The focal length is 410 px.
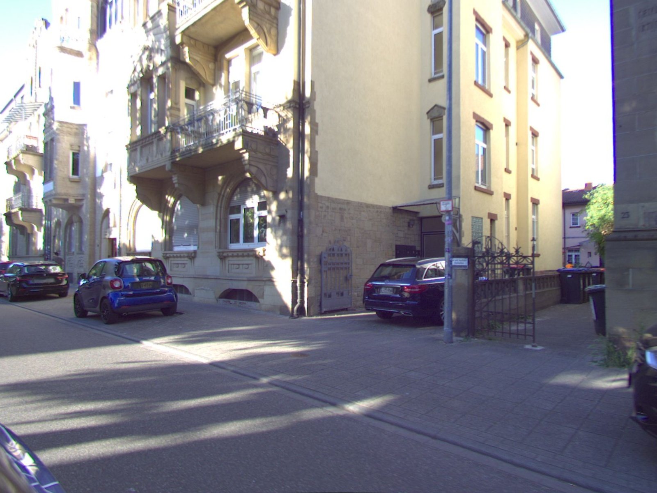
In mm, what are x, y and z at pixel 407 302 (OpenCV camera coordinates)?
(1663, 1127, 8525)

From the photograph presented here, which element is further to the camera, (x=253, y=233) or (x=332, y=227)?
(x=253, y=233)

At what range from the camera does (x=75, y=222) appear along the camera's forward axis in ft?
73.2

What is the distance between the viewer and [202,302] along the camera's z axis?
12931mm

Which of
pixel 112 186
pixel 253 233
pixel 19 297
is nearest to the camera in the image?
pixel 253 233

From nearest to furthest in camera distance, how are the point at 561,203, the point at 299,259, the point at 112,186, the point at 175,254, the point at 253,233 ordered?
the point at 299,259 → the point at 253,233 → the point at 175,254 → the point at 112,186 → the point at 561,203

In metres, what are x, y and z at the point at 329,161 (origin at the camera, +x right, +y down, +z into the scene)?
(0.03, -2.21, 10.90)

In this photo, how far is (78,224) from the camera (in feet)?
72.7

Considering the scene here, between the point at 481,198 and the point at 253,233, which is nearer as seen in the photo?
the point at 253,233

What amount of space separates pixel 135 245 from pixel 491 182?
49.3 ft

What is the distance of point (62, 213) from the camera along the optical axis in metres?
23.7

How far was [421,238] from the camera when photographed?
14554mm

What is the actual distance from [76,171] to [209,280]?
15.9 m

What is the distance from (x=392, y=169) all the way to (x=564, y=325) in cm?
663

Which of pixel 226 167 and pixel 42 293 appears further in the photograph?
pixel 42 293

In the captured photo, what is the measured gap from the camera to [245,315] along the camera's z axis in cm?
1075

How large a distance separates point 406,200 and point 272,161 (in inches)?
198

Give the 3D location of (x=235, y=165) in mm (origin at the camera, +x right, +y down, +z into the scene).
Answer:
(-2697, -2298, 12067)

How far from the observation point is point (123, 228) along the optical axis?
60.4ft

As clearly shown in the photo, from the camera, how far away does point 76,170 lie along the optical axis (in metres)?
23.6

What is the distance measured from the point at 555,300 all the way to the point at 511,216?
6967 millimetres

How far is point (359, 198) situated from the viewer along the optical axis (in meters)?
11.8

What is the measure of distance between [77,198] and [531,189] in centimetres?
2222
